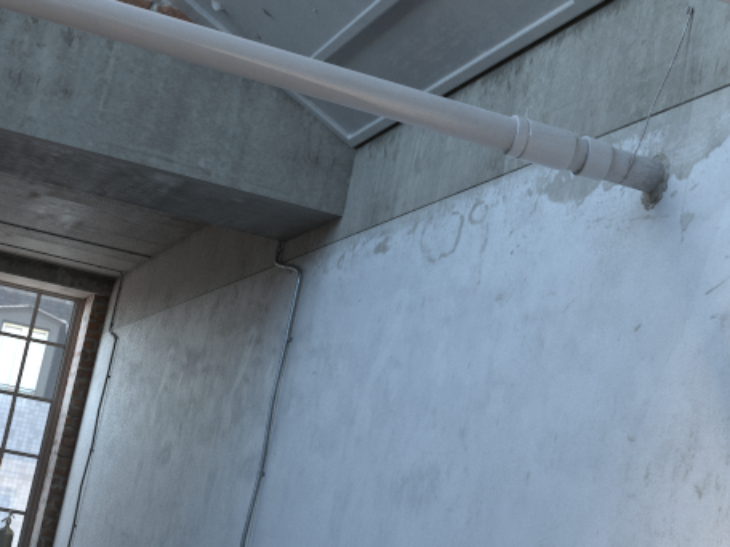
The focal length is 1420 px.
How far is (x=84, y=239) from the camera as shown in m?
12.5

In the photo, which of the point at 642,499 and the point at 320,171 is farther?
the point at 320,171

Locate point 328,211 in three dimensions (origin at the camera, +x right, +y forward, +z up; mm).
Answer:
(-174, 6932, 301)

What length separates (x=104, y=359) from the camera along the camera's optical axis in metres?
14.1

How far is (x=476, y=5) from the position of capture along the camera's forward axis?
5101 mm

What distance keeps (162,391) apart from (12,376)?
206 inches

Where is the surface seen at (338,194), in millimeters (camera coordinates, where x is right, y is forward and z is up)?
(-128, 6957, 388)

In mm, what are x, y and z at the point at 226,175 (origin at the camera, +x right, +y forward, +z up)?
(-657, 6788, 469)

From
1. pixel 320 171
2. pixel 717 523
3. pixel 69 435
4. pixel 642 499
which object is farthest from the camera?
pixel 69 435

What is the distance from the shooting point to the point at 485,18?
513 cm

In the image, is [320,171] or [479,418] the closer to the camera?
[479,418]

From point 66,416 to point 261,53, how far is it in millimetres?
11608

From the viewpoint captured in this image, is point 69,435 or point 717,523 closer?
point 717,523

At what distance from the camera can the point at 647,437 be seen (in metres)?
3.63

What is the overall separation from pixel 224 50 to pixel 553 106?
1569mm

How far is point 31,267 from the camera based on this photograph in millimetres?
14581

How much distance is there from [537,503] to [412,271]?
1.76 m

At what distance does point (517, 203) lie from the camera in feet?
15.9

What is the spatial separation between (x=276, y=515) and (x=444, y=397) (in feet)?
6.60

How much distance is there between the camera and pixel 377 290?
6.14 m

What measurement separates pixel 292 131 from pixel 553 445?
3141 millimetres

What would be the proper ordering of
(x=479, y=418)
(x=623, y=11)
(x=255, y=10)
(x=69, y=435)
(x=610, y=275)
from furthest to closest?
(x=69, y=435) > (x=255, y=10) > (x=479, y=418) > (x=623, y=11) > (x=610, y=275)

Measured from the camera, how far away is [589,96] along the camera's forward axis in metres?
4.48
